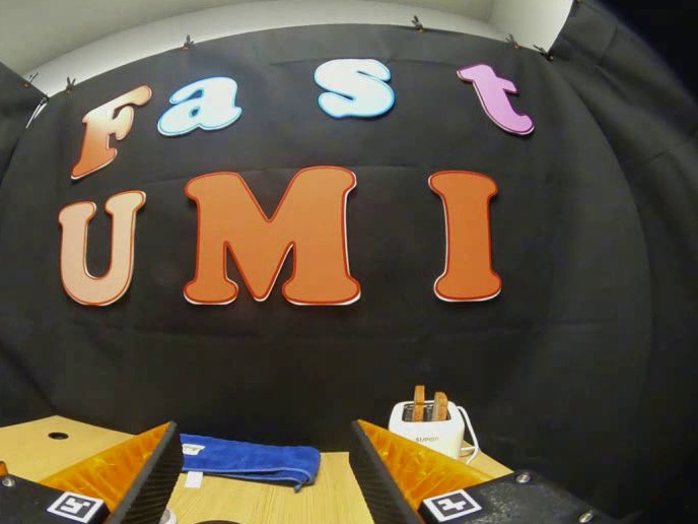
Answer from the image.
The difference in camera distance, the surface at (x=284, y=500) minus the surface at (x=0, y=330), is -9.7 centimeters.
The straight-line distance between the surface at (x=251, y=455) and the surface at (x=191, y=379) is 21.3 centimeters.
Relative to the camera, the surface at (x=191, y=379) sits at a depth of 55.5 centimeters.
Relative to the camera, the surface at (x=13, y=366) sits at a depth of 45.9 centimeters.
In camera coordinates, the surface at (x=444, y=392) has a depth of 57.6 centimeters.
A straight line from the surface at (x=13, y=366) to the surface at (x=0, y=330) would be 12.2 centimeters long.
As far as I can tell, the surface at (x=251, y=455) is 49.0 centimeters from the camera.
